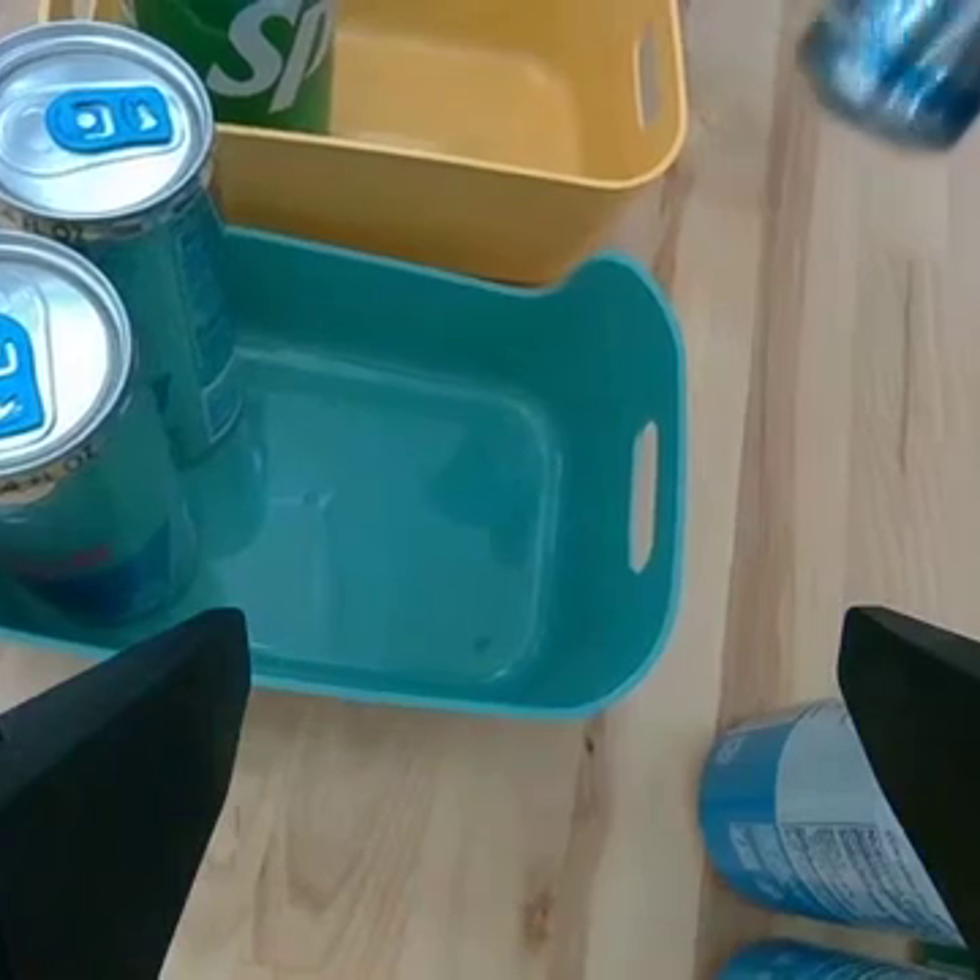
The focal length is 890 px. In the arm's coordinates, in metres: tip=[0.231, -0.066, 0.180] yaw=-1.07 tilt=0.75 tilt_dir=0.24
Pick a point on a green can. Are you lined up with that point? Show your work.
Green can: at (254, 42)
Going straight down, the gripper lands at: (371, 771)
Error right in the image ≈ -0.053 m
Error up in the image ≈ 0.194 m
Image right, in the arm's axes = (cos(yaw), sin(yaw)) = (cos(-1.07), sin(-1.07)) = (0.480, -0.877)
Image up, in the arm's axes = (-sin(yaw), cos(yaw)) = (0.877, 0.480)
Move = error right × image right + error up × image up = -0.053 × (0.480, -0.877) + 0.194 × (0.877, 0.480) = (0.145, 0.140) m
Goal = tip + move = (0.231, -0.066) + (0.145, 0.140) = (0.376, 0.074) m
Distance to move = √(0.145² + 0.140²) = 0.202 m
Lined up (within 0.02 m)? 0.202 ≥ 0.02, so no
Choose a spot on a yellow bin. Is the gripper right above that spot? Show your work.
Yellow bin: at (507, 126)
Going straight down, the gripper lands at: (371, 771)
Error right in the image ≈ 0.048 m
Error up in the image ≈ 0.271 m
Image right, in the arm's axes = (cos(yaw), sin(yaw)) = (cos(-1.07), sin(-1.07)) = (0.480, -0.877)
Image up, in the arm's axes = (-sin(yaw), cos(yaw)) = (0.877, 0.480)
Move = error right × image right + error up × image up = 0.048 × (0.480, -0.877) + 0.271 × (0.877, 0.480) = (0.261, 0.088) m
Goal = tip + move = (0.231, -0.066) + (0.261, 0.088) = (0.492, 0.022) m
Distance to move = √(0.261² + 0.088²) = 0.275 m
Lined up (within 0.02 m)? 0.275 ≥ 0.02, so no
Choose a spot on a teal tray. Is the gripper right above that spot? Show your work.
Teal tray: at (423, 499)
Going straight down, the gripper lands at: (371, 771)
Error right in the image ≈ 0.015 m
Error up in the image ≈ 0.094 m
Image right, in the arm's axes = (cos(yaw), sin(yaw)) = (cos(-1.07), sin(-1.07)) = (0.480, -0.877)
Image up, in the arm's axes = (-sin(yaw), cos(yaw)) = (0.877, 0.480)
Move = error right × image right + error up × image up = 0.015 × (0.480, -0.877) + 0.094 × (0.877, 0.480) = (0.090, 0.032) m
Goal = tip + move = (0.231, -0.066) + (0.090, 0.032) = (0.321, -0.034) m
Distance to move = √(0.090² + 0.032²) = 0.096 m
Lined up (within 0.02 m)? 0.096 ≥ 0.02, so no
